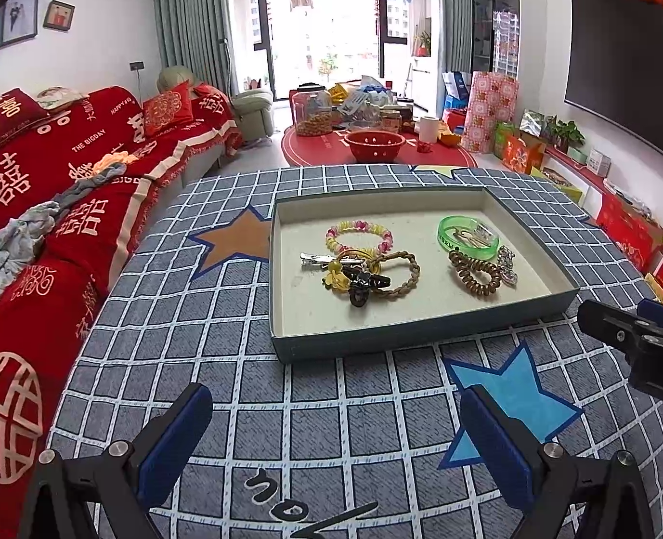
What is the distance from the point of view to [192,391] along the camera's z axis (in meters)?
0.090

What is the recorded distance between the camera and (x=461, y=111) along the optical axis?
93.42 inches

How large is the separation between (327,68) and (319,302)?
480.3 cm

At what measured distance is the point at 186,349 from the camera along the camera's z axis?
0.762 ft

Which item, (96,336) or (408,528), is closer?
(408,528)

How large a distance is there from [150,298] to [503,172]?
0.636m

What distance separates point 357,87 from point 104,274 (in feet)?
4.709

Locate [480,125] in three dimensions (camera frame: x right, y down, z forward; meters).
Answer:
(1.276, -1.287, 2.138)

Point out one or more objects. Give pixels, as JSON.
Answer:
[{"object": "translucent green plastic bangle", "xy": [468, 237]}]

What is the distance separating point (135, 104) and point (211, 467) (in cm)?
248.7

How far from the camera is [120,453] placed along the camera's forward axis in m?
0.054

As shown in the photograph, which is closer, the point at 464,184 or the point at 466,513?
the point at 466,513

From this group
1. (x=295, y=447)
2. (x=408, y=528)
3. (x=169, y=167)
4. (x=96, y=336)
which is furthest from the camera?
(x=169, y=167)

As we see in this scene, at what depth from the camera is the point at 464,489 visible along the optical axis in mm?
135

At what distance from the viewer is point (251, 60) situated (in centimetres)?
357.0

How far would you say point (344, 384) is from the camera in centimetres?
20.3

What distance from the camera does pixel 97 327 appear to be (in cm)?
25.2

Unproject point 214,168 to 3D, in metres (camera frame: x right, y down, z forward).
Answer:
(-0.914, -0.809, 2.125)
